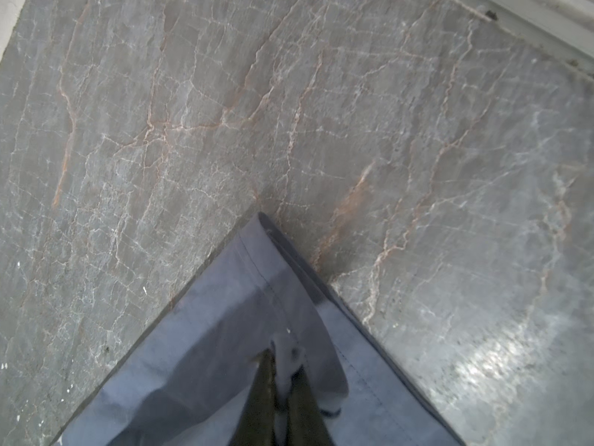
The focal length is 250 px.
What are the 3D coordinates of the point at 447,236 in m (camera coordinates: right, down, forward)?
(0.077, 0.006, 0.133)

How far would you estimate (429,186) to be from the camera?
0.135 meters

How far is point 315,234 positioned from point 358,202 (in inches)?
1.21

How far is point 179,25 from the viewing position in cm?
18.2

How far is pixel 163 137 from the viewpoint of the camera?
18.7 centimetres

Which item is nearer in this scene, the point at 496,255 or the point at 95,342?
the point at 496,255

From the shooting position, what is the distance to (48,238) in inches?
9.00

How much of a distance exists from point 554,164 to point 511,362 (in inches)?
3.51

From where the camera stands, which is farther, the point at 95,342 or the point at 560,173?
the point at 95,342

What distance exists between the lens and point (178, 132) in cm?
18.2

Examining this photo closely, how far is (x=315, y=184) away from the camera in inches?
6.01

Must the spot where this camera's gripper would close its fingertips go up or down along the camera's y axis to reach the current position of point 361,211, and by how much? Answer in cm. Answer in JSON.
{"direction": "up", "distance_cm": 5.7}

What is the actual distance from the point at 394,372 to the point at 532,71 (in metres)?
0.154

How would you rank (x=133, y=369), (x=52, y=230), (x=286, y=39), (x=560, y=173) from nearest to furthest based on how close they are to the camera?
(x=560, y=173) < (x=286, y=39) < (x=133, y=369) < (x=52, y=230)

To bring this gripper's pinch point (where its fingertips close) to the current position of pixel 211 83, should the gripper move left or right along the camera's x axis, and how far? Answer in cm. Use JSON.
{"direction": "left", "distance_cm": 5.5}

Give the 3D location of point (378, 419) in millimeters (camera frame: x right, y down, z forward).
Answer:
(45, 102, 140)

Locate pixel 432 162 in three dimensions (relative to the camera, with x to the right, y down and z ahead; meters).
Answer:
(0.071, -0.029, 0.135)

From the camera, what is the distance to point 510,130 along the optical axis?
0.125 meters

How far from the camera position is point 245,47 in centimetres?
16.6

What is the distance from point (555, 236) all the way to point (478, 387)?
7.7 centimetres

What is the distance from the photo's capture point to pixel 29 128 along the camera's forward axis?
237 mm

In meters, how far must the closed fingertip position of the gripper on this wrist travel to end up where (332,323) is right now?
0.059

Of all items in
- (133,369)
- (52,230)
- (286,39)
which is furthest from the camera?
(52,230)

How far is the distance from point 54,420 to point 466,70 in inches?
16.46

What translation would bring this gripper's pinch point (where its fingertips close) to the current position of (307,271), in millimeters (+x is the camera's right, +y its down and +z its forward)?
(12, -23, 58)

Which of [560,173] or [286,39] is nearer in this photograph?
[560,173]

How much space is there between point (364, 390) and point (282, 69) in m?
0.187
